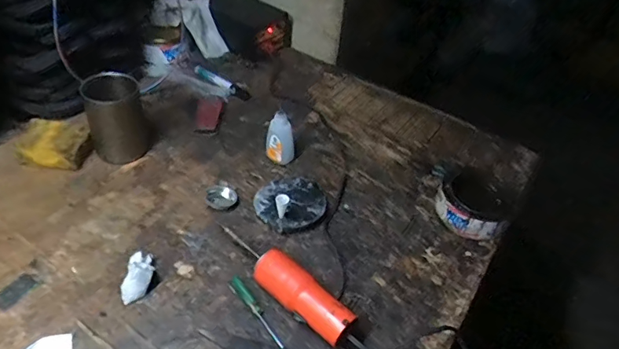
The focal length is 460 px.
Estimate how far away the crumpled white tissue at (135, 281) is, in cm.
53.2
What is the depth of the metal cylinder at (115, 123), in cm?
67.8
